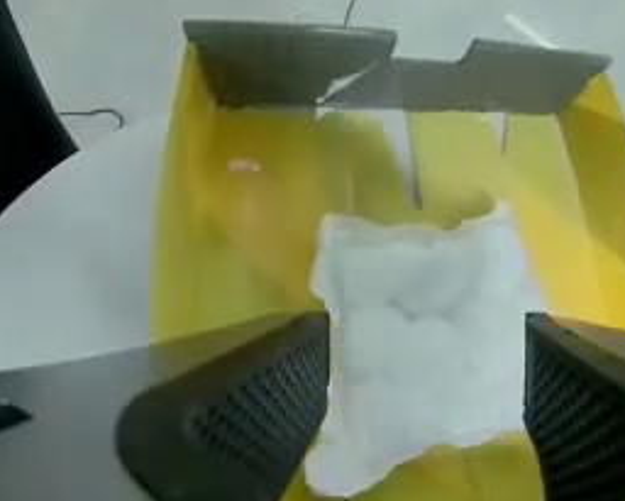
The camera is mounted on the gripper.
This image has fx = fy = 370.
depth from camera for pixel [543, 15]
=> around 1004 mm
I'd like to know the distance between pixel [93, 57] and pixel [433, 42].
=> around 1027 mm
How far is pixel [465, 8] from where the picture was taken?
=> around 999 mm
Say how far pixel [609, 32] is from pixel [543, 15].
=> around 361 mm
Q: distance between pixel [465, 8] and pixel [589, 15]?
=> around 634 mm
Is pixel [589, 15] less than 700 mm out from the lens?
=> no
